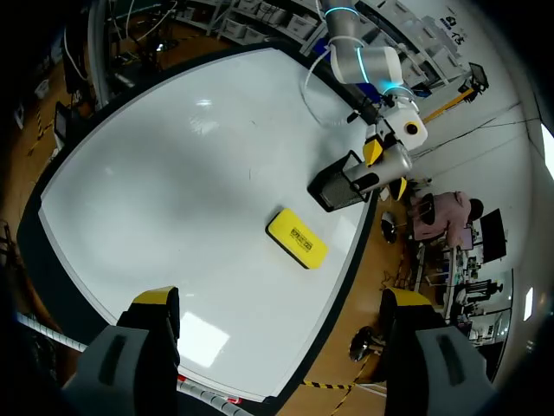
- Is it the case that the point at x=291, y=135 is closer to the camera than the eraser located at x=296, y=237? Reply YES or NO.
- NO.
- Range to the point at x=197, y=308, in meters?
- I'd estimate 0.215 meters.
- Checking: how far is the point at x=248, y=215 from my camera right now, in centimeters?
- Depth: 29.2 centimeters.
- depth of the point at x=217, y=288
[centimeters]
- 23.8 centimeters, roughly.
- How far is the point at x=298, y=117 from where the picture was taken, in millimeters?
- Roughly 416 millimeters from the viewpoint.
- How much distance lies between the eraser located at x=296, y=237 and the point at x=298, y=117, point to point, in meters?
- It's about 0.307 meters.
